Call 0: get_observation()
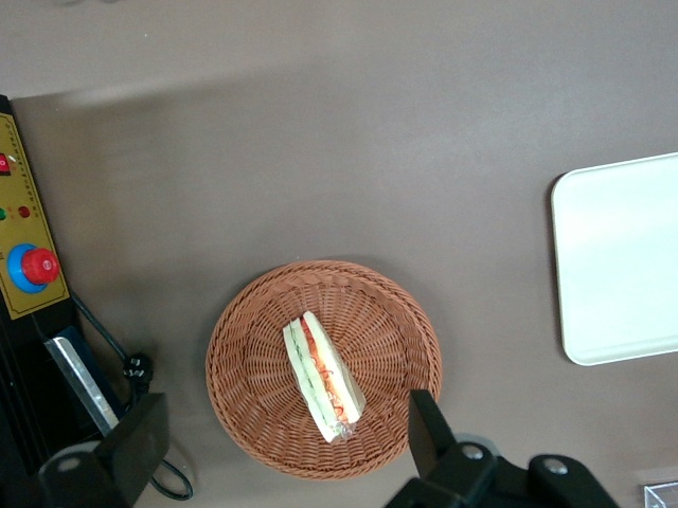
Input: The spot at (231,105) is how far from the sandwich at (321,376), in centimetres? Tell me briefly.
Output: roughly 34.8 cm
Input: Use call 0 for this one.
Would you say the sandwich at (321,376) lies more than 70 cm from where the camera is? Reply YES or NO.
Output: NO
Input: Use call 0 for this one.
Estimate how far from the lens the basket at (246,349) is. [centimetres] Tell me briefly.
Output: That's 54.7 cm.
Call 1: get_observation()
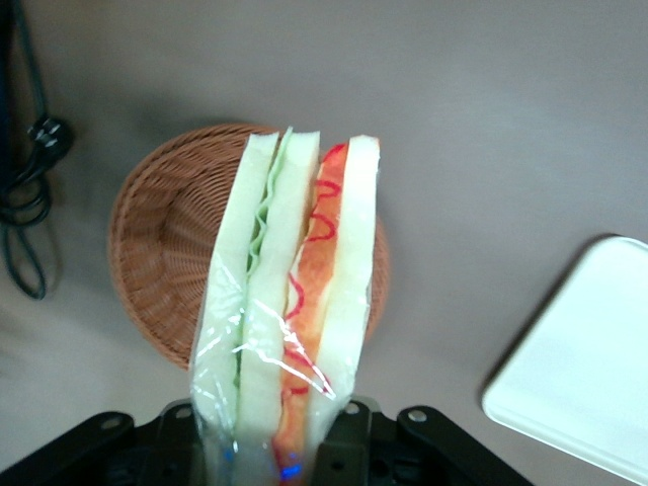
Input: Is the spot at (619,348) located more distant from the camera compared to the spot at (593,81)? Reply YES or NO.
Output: YES
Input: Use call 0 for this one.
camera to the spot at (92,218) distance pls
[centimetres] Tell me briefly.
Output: 53.1 cm, roughly.
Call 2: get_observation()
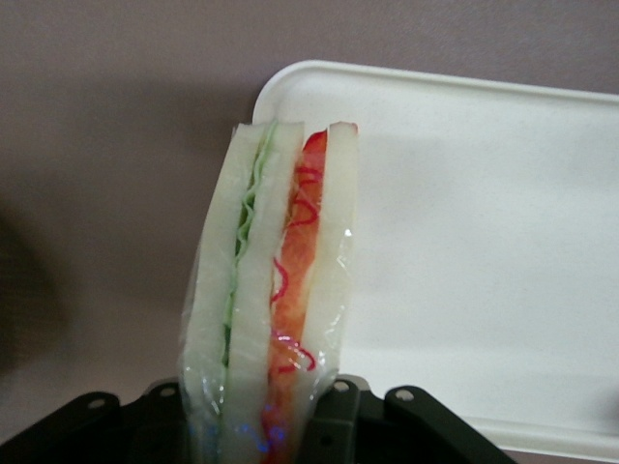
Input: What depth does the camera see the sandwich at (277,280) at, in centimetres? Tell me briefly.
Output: 11.2 cm from the camera.
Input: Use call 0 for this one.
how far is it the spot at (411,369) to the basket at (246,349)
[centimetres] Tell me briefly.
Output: My estimate is 22.1 cm.
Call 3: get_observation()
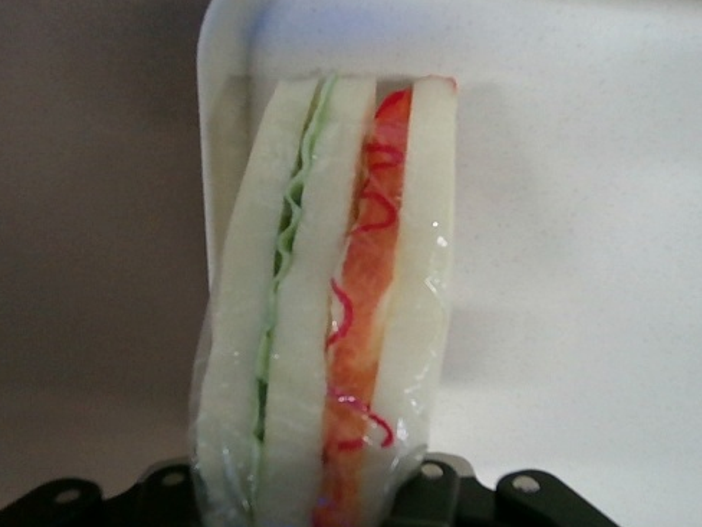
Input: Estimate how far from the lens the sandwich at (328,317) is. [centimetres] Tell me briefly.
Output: I'd estimate 10.9 cm.
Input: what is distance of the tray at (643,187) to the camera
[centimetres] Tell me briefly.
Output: The camera is 16.5 cm from the tray at (643,187).
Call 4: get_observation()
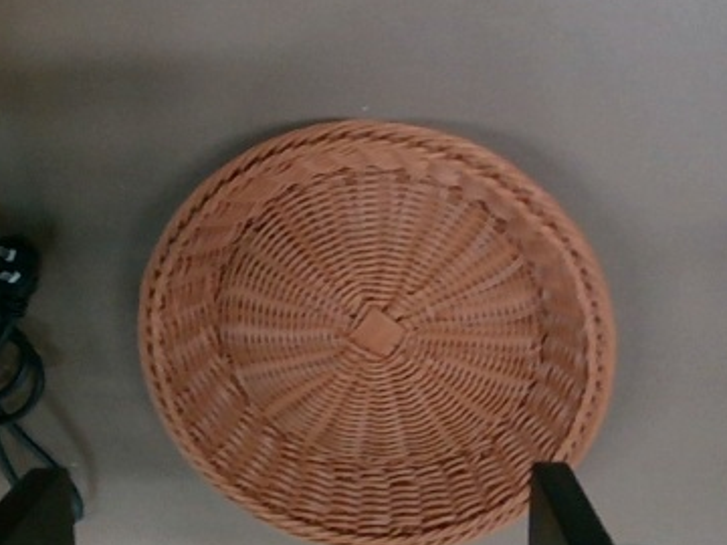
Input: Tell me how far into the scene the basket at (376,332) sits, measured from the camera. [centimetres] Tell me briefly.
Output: It's 52.5 cm away.
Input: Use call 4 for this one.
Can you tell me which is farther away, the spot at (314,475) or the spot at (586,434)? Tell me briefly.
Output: I'd go with the spot at (314,475).
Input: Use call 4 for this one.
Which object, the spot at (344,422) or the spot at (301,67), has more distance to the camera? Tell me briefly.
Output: It would be the spot at (344,422).
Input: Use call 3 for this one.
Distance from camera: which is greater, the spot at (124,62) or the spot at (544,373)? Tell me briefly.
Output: The spot at (544,373) is the farther one.
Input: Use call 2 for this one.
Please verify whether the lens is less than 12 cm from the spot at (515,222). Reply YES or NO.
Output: NO
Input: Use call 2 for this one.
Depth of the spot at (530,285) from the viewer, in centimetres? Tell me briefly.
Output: Looks like 25.4 cm.
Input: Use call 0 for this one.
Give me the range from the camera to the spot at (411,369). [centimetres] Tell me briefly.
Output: Estimated at 54.5 cm.
